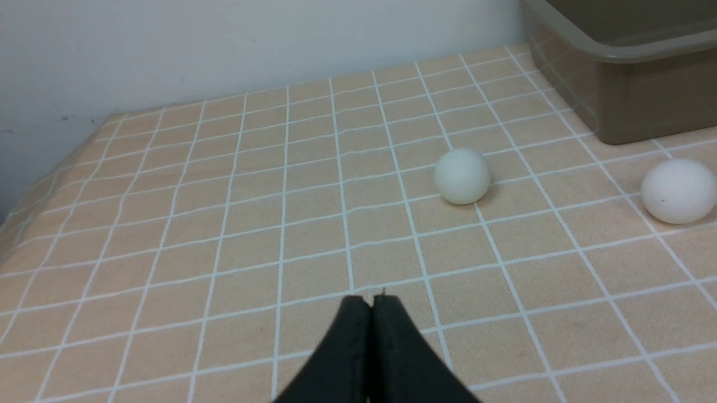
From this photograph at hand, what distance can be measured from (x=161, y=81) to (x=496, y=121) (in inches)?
14.23

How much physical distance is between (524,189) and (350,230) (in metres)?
0.129

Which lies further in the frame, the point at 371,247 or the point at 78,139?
the point at 78,139

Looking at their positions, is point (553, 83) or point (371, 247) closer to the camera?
point (371, 247)

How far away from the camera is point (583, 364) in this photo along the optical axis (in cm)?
25.6

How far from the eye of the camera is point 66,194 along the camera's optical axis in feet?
1.521

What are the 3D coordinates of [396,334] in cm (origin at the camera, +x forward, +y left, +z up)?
(9.5, -0.7, -2.4)

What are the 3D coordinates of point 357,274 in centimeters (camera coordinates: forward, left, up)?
(32.9, 0.3, -4.4)

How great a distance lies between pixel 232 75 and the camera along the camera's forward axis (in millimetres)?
559

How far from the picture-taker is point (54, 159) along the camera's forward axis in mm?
610

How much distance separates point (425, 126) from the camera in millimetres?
452

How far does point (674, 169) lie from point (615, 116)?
0.076 meters

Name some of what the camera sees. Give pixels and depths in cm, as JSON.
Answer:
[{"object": "ball", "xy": [462, 176], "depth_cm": 34.2}, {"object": "box", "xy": [616, 52], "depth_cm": 31.3}]

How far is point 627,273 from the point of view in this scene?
29.4 cm

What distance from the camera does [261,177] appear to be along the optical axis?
433 mm

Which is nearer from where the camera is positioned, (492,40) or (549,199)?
(549,199)

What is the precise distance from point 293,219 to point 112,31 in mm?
308

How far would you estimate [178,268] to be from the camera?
36.1 cm
